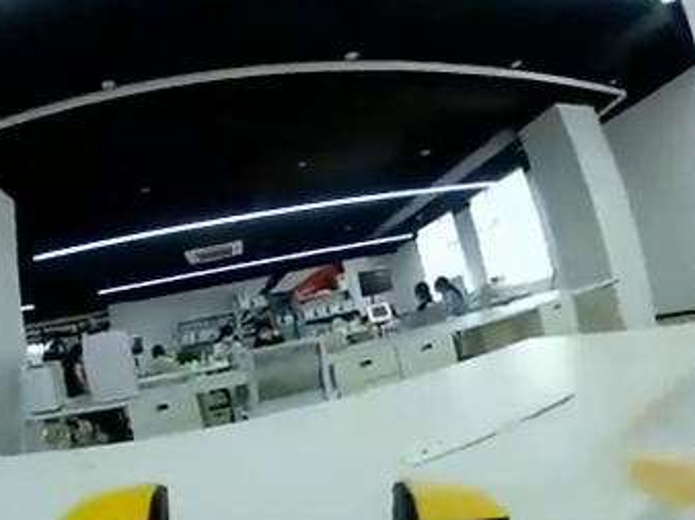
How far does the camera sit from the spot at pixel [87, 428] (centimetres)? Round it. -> 253 centimetres.
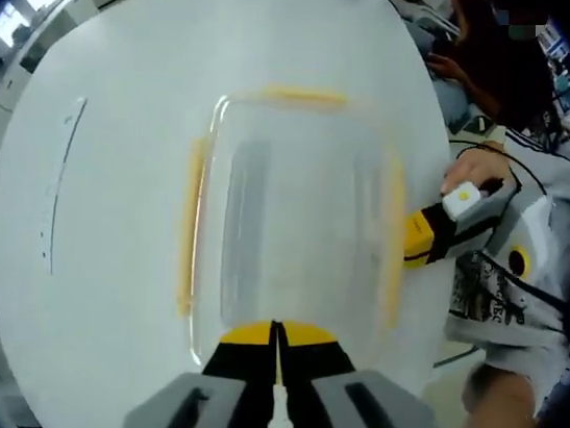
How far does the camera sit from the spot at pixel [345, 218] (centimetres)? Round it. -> 20 centimetres.
